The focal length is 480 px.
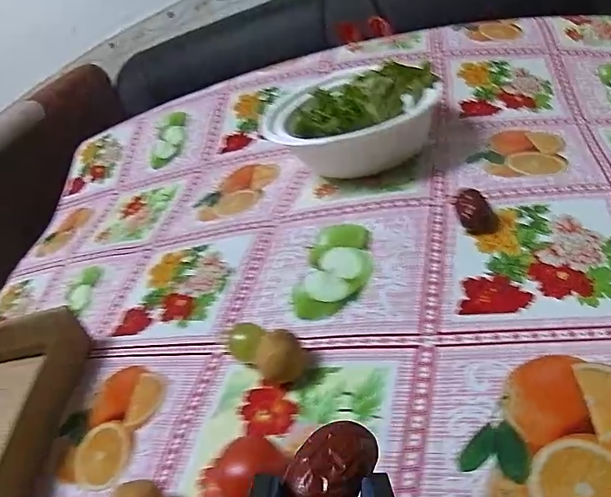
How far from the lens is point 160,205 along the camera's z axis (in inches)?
18.92

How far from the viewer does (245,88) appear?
1.802ft

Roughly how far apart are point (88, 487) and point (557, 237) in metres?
0.304

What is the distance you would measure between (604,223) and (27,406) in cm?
36.5

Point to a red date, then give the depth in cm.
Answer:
(331, 469), 11.2 cm

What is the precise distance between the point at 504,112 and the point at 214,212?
0.896 ft

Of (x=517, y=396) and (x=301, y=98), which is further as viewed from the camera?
(x=301, y=98)

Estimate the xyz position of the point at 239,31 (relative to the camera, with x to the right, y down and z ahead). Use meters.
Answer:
(-0.215, -0.731, 1.484)

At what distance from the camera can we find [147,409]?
0.257 metres

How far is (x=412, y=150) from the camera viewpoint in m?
0.364

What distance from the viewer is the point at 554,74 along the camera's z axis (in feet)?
1.352

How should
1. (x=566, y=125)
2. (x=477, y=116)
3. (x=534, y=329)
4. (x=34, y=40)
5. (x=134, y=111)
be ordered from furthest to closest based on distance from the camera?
(x=34, y=40) → (x=134, y=111) → (x=477, y=116) → (x=566, y=125) → (x=534, y=329)

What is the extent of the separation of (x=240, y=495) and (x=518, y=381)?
12.9cm

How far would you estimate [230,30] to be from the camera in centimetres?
150.2

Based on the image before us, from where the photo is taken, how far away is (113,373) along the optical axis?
0.296m

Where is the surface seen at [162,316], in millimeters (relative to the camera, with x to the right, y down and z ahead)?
(-100, 45, 326)

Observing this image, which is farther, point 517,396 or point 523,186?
point 523,186

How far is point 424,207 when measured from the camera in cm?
32.0
